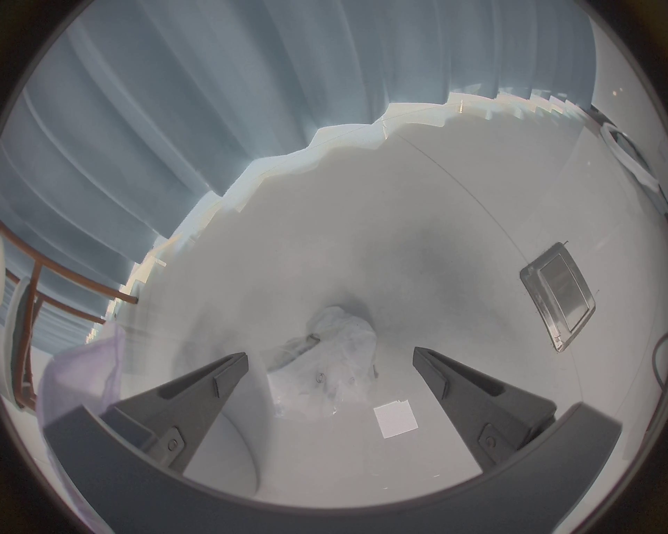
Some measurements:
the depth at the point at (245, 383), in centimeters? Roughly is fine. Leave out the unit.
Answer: 21
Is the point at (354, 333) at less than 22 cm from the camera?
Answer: yes
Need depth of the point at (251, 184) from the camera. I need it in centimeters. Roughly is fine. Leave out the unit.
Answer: 43
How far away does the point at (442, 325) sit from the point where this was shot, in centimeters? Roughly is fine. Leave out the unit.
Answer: 18
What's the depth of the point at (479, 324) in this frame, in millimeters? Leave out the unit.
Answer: 160
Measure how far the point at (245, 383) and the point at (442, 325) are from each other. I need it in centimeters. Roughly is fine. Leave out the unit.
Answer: 26
